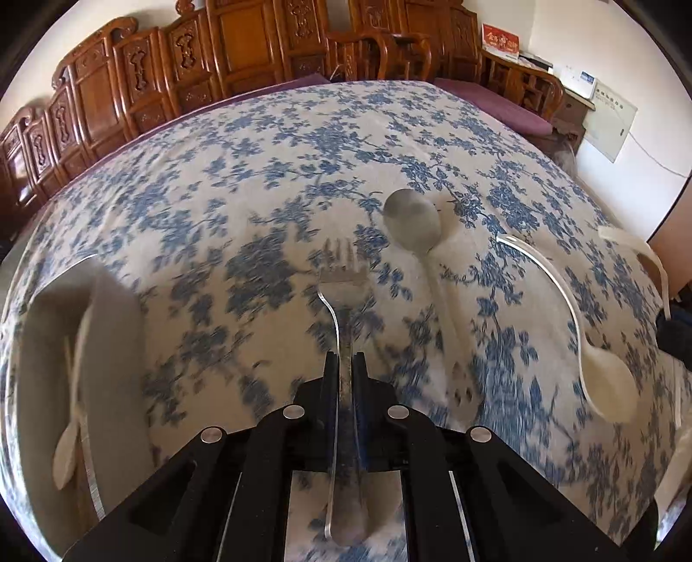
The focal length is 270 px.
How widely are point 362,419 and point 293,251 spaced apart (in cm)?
13.1

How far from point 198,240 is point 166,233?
0.046 meters

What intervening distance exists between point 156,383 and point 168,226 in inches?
5.83

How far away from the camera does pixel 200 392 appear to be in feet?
0.425

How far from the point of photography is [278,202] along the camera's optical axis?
210 millimetres

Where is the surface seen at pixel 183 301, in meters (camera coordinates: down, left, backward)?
(0.005, 0.113, -0.161)

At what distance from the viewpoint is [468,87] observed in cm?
80.6

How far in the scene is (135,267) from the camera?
7.10 inches

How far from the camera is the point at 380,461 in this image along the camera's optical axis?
66 millimetres

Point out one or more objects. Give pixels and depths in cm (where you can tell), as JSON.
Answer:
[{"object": "tray", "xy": [39, 311]}, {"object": "metal fork", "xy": [344, 277], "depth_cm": 16.7}]

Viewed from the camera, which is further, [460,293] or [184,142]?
[184,142]

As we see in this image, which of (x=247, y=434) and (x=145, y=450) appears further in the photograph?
(x=145, y=450)

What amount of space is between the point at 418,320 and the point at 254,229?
0.453 feet

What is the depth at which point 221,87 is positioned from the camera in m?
0.748

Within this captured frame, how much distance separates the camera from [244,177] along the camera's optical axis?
23.5 centimetres

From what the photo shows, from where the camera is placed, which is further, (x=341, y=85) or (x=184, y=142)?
(x=341, y=85)

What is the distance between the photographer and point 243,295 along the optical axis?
0.534 feet

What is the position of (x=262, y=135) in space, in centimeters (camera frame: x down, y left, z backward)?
(-20.6, 10.7, -28.9)
